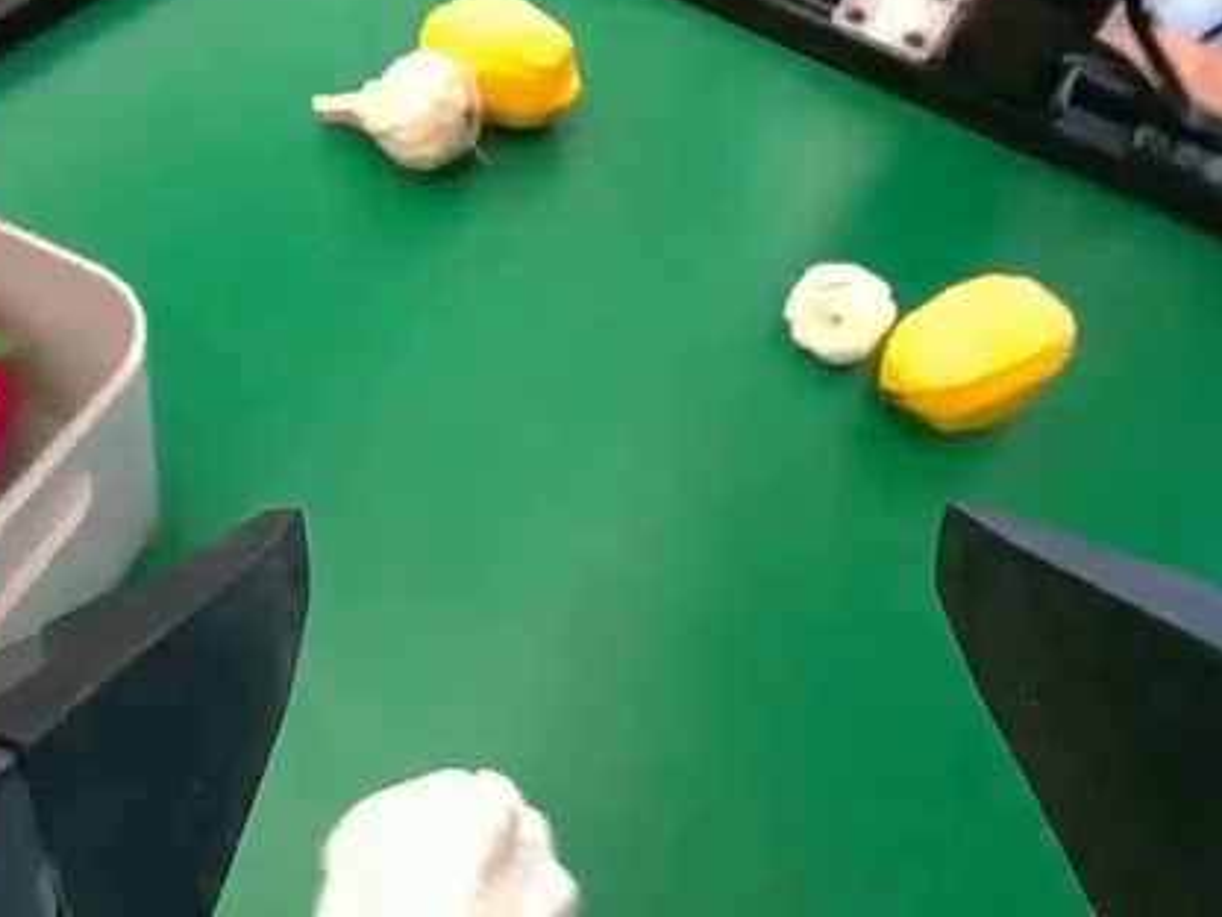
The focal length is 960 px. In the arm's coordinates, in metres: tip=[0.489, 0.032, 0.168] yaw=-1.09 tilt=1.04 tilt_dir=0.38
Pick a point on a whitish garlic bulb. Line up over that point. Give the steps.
Whitish garlic bulb: at (442, 847)
Where the gripper would land: (485, 827)
Error right in the picture ≈ -0.007 m
Error up in the picture ≈ -0.001 m
Picture right, in the arm's axes = (cos(yaw), sin(yaw)) = (cos(-1.09), sin(-1.09)) = (0.462, -0.887)
Picture up, in the arm's axes = (-sin(yaw), cos(yaw)) = (0.887, 0.462)
Move = error right × picture right + error up × picture up = -0.007 × (0.462, -0.887) + (-0.001) × (0.887, 0.462) = (-0.004, 0.006) m
Target = tip + move = (0.489, 0.032) + (-0.004, 0.006) = (0.485, 0.038) m
Length of the move = √((-0.004)² + 0.006²) = 0.007 m
Lined up to begin with (within 0.02 m)? 0.007 < 0.02, so yes
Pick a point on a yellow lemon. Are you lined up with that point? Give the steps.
Yellow lemon: at (506, 39)
Where the gripper would land: (485, 827)
Error right in the picture ≈ -0.002 m
Error up in the picture ≈ 0.292 m
Picture right, in the arm's axes = (cos(yaw), sin(yaw)) = (cos(-1.09), sin(-1.09)) = (0.462, -0.887)
Picture up, in the arm's axes = (-sin(yaw), cos(yaw)) = (0.887, 0.462)
Move = error right × picture right + error up × picture up = -0.002 × (0.462, -0.887) + 0.292 × (0.887, 0.462) = (0.258, 0.137) m
Target = tip + move = (0.489, 0.032) + (0.258, 0.137) = (0.747, 0.169) m
Length of the move = √(0.258² + 0.137²) = 0.292 m
Lined up (within 0.02 m)? 0.292 ≥ 0.02, so no
